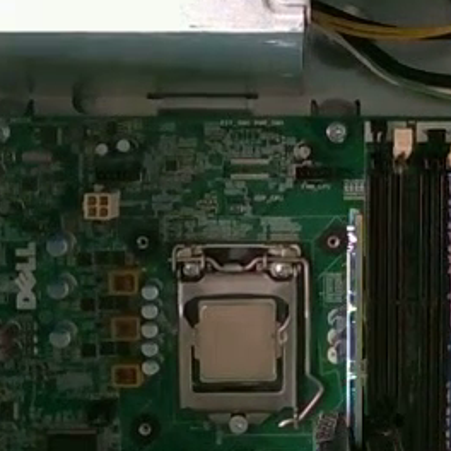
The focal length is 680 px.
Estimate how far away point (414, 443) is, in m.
0.263
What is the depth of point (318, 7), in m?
0.250
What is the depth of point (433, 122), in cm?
26.7
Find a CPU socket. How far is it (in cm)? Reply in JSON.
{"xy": [241, 291], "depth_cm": 26.3}
